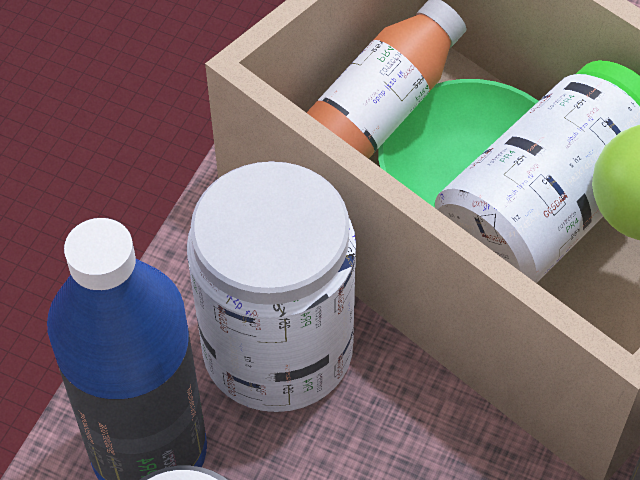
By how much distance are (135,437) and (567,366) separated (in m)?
0.221

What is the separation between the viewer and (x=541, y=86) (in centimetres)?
91.7

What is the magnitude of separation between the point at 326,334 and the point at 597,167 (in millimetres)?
170

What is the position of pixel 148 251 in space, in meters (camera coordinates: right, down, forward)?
(-0.105, 0.007, 0.877)

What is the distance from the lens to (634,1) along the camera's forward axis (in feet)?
3.239

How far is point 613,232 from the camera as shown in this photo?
878 millimetres

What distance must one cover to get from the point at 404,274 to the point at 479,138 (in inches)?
6.22

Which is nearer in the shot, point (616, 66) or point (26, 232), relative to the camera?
point (616, 66)

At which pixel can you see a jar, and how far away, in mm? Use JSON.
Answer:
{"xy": [545, 170], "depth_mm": 778}

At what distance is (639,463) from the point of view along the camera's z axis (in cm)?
72.3

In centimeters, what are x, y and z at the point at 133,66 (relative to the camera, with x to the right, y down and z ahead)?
(-26.2, -24.4, 200.6)

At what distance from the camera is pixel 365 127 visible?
0.846 meters

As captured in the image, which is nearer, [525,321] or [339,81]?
[525,321]

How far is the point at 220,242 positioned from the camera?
2.370 feet

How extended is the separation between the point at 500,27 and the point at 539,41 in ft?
0.104

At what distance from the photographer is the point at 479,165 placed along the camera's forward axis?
0.790 m

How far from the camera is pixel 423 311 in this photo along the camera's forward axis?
804 mm

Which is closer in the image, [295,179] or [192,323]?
[295,179]
